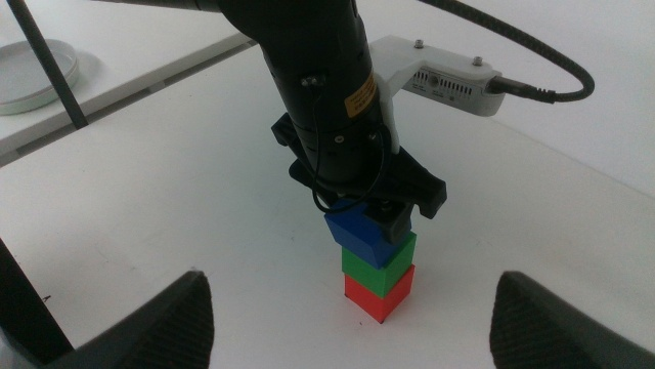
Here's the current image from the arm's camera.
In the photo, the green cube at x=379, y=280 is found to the right of the gripper.
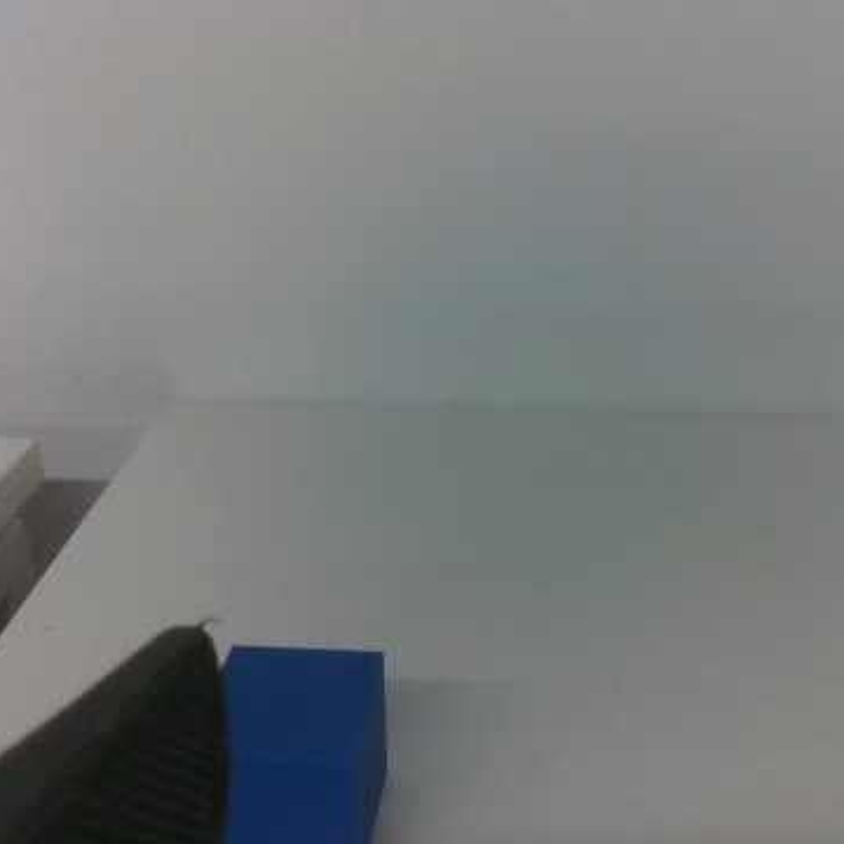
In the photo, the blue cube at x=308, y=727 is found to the left of the gripper.
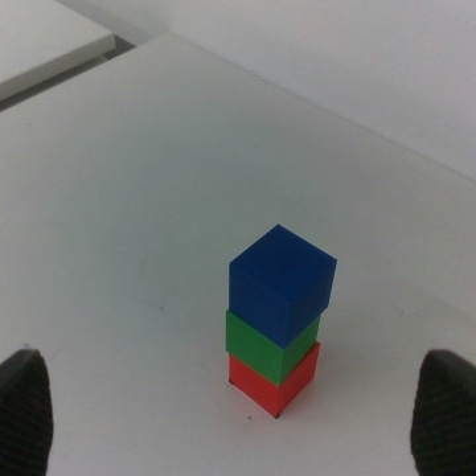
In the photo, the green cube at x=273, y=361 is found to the right of the gripper.
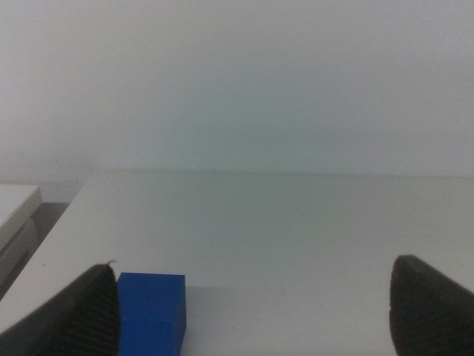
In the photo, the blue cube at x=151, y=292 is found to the left of the gripper.
